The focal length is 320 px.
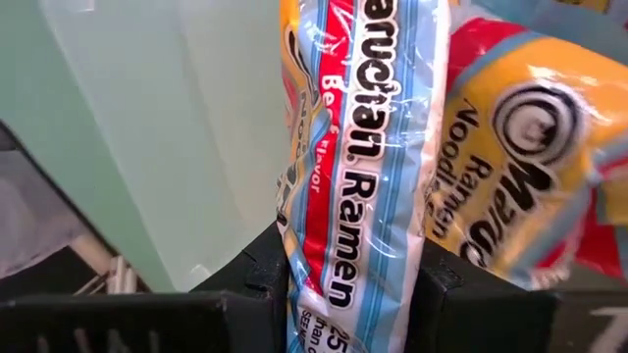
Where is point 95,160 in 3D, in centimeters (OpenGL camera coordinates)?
(-18.7, 1.4, -27.3)

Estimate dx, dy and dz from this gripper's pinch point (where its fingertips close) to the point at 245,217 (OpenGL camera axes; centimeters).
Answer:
(-6.1, -1.2, -13.2)

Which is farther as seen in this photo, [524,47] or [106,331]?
[524,47]

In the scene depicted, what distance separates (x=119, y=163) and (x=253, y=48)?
167mm

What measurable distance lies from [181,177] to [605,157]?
243mm

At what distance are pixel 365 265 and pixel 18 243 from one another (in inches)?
17.15

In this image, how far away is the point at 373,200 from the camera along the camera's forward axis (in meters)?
0.063

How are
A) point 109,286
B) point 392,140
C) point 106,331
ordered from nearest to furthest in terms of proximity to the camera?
point 106,331, point 392,140, point 109,286

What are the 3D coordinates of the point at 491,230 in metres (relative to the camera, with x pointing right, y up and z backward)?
(0.055, -0.017, -0.098)

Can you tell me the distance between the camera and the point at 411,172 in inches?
2.42

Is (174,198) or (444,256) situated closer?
(444,256)

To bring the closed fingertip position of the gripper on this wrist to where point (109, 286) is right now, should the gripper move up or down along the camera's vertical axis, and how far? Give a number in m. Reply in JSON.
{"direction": "down", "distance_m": 0.096}

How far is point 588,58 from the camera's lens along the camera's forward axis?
0.248ft

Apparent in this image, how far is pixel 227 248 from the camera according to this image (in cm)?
26.7

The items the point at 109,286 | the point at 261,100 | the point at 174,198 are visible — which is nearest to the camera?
the point at 261,100

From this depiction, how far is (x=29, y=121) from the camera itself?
0.279m

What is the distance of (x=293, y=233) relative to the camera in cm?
6.9

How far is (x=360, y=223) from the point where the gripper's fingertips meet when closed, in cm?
4.6

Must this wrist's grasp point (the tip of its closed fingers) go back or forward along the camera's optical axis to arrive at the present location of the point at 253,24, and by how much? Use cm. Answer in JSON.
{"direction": "forward", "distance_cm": 6.1}

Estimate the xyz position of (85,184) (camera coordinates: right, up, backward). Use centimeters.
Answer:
(-21.2, -0.8, -29.5)

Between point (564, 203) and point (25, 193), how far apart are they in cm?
43.7

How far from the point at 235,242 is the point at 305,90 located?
0.212 metres

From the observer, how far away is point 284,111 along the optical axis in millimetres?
187

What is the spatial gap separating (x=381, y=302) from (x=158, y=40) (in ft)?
0.671

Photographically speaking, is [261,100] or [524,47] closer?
[524,47]

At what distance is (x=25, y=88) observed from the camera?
10.27 inches

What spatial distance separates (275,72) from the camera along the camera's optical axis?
17.9 cm
